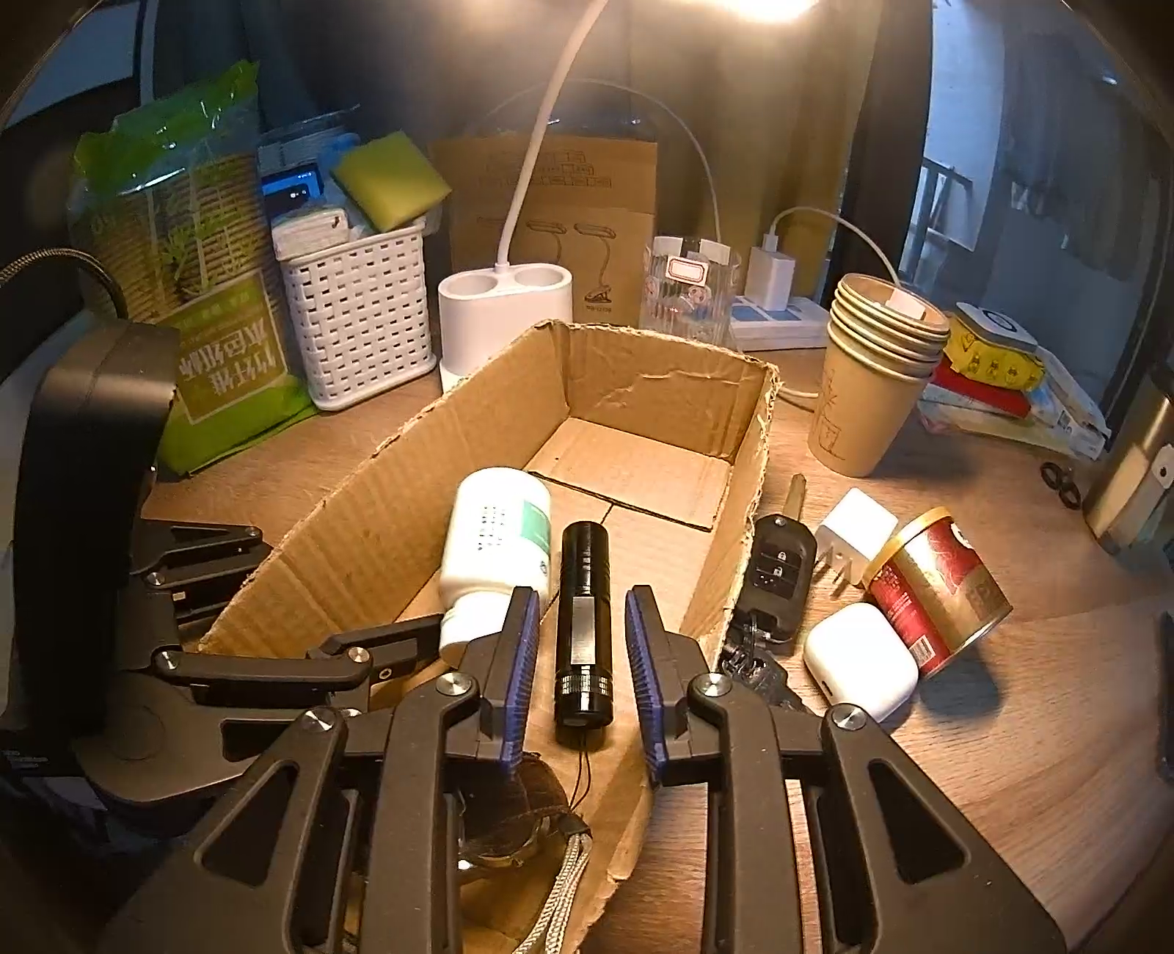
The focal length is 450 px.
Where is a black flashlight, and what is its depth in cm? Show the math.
Position in the image: (585, 581)
Endpoints: (558, 625), (610, 625)
Span in the image = 610 - 558 = 52 px
True span ~ 1.9 cm
Distance from the camera = focal length * true span / span in the image = 450 * 1.9 / 52 = 16.4 cm
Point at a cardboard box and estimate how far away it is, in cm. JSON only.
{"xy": [646, 432], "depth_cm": 25.9}
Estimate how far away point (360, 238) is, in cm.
22.7
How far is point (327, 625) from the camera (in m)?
0.14
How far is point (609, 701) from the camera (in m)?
0.14
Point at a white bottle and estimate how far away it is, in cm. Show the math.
Position in the image: (499, 528)
Endpoints: (442, 567), (549, 567)
Span in the image = 549 - 442 = 107 px
True span ~ 3.9 cm
Distance from the camera = focal length * true span / span in the image = 450 * 3.9 / 107 = 16.4 cm
